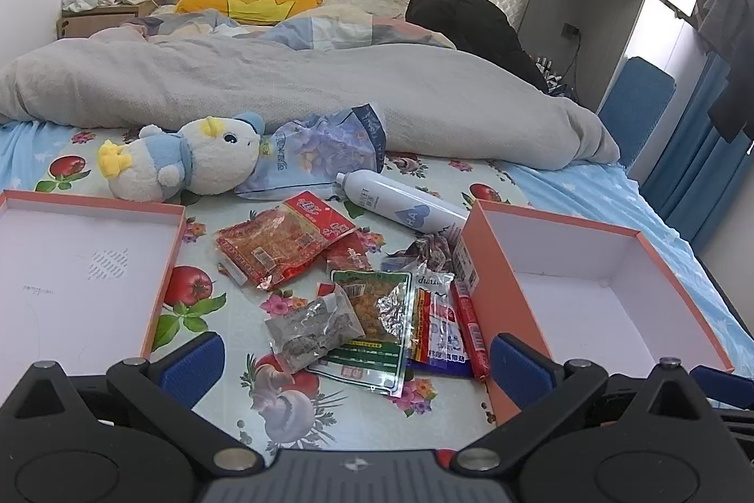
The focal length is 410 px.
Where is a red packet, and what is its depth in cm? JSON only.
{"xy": [285, 239], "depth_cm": 52.3}
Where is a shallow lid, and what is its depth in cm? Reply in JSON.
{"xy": [45, 281], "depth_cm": 39.5}
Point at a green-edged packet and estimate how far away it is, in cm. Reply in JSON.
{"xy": [370, 330], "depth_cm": 44.8}
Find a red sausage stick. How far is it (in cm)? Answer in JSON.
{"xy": [472, 330], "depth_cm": 46.9}
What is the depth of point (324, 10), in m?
1.093
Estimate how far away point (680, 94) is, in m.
1.815
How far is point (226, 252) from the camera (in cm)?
50.1
